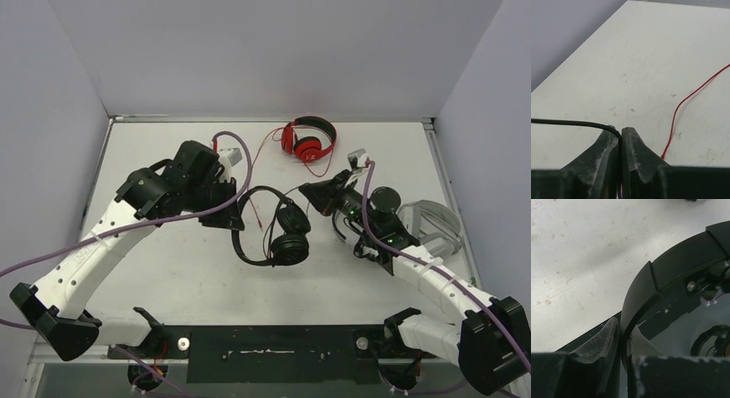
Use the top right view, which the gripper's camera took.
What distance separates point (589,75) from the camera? 65.1 centimeters.
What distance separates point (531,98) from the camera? 71.2 centimeters.
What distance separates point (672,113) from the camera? 44.3 centimeters.
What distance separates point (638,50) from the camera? 62.2 centimeters.
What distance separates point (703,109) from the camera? 41.9 centimeters.
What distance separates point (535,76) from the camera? 76.2 centimeters.
